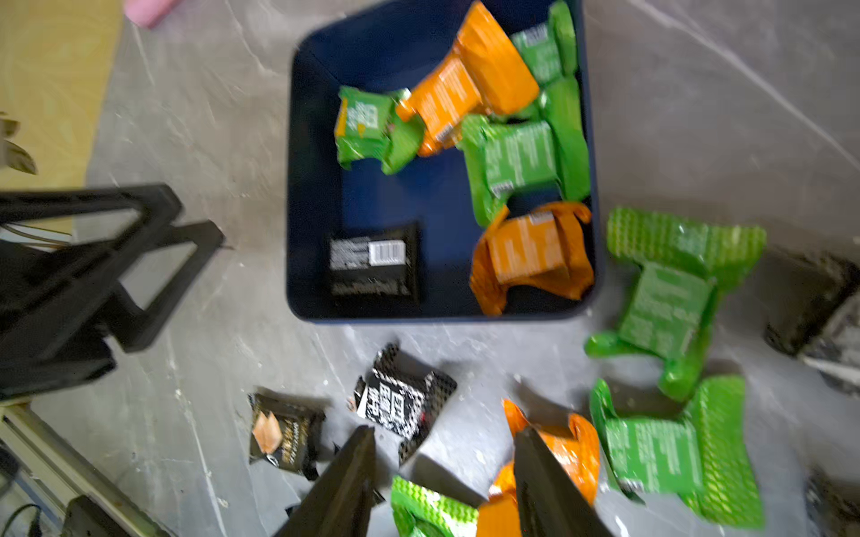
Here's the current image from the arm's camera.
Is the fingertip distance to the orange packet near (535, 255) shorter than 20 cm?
yes

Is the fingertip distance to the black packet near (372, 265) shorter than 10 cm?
no

